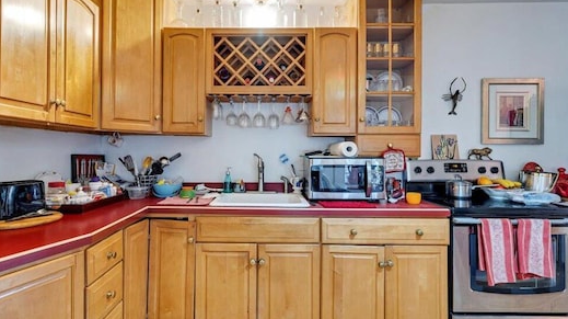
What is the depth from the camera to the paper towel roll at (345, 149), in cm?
205.5
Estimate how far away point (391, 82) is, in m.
2.30
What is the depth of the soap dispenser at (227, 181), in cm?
237.5
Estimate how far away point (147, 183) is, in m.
2.29
